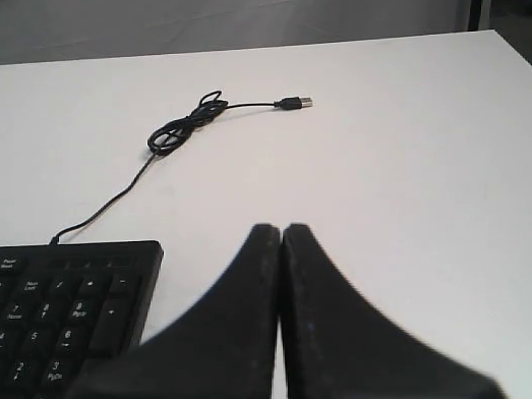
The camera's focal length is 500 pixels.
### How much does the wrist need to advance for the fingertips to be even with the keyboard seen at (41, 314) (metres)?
0.151

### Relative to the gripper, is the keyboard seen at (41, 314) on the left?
Yep.

